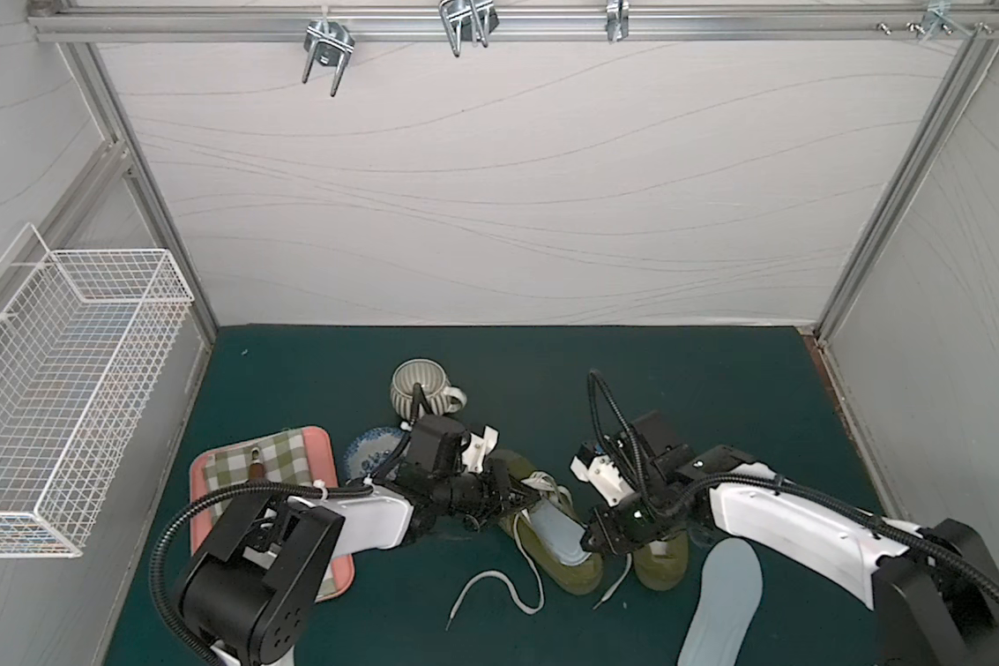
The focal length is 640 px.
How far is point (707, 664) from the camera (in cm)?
84.5
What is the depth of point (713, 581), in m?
0.919
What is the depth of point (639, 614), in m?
0.900
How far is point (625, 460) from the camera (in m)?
0.747
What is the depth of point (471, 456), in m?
0.899
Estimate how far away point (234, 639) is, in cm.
49.1
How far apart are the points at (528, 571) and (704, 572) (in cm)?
25.2
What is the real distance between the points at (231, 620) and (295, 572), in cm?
5.8
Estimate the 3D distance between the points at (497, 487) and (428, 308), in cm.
50.5
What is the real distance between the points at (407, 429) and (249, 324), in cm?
61.9
